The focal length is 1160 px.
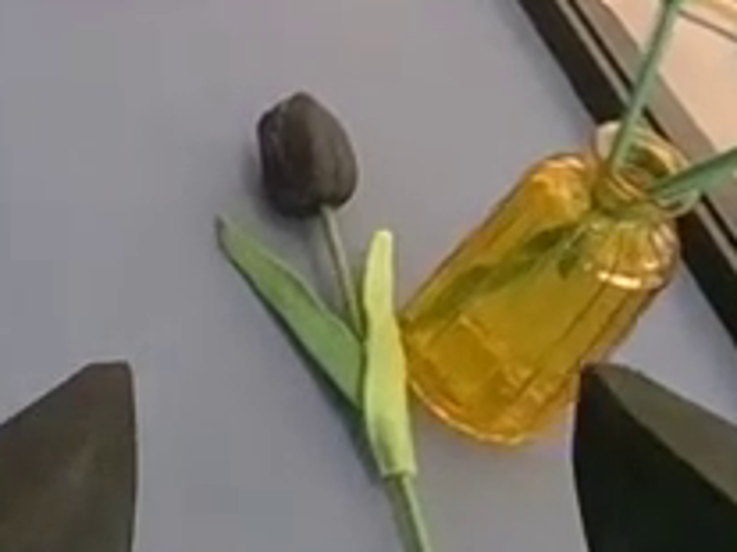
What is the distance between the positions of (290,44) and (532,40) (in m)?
0.140

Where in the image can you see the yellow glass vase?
(539, 300)

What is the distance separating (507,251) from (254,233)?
9.7 cm

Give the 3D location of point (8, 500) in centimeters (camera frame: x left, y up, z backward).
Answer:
(2.4, -1.5, -7.4)

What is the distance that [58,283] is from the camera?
370 mm

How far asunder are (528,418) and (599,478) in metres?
0.297

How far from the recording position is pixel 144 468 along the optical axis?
342 millimetres

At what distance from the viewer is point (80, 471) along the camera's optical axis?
8.1cm

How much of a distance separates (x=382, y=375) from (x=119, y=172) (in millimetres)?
121

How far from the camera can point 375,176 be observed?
18.40 inches

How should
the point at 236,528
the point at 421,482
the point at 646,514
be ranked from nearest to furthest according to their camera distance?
the point at 646,514 < the point at 236,528 < the point at 421,482

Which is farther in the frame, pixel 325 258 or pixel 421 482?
pixel 325 258

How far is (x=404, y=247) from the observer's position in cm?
44.9

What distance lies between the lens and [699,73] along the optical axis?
2.482 meters

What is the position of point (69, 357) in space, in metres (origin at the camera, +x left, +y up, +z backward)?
(0.094, -0.026, -0.355)

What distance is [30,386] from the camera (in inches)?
13.50

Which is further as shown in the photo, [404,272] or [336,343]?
[404,272]

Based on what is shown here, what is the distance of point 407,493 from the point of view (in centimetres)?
37.4
